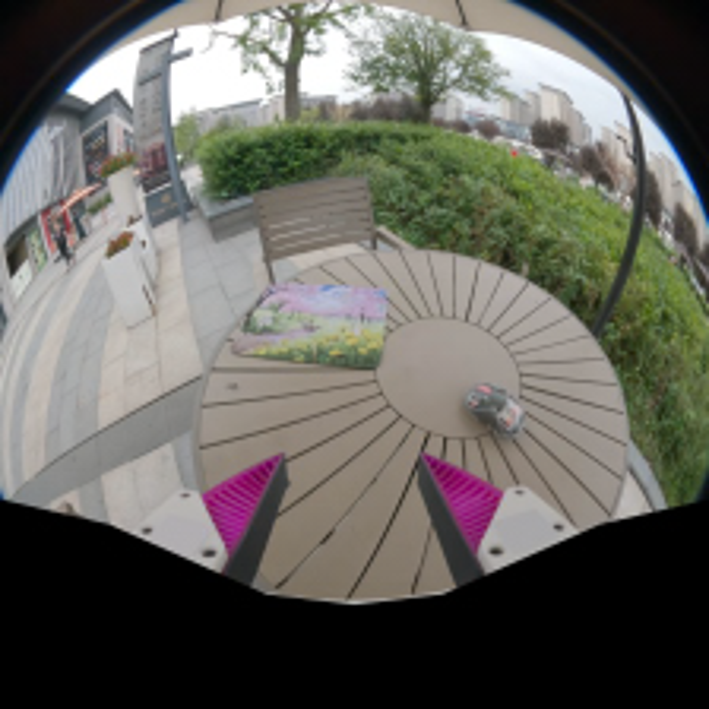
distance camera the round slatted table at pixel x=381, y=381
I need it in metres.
about 0.43 m
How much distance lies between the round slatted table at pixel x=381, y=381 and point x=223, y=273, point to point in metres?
about 2.20 m
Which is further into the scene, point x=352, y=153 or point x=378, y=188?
point x=352, y=153
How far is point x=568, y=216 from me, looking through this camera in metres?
about 1.37 m
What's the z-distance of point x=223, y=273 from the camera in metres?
about 2.14 m
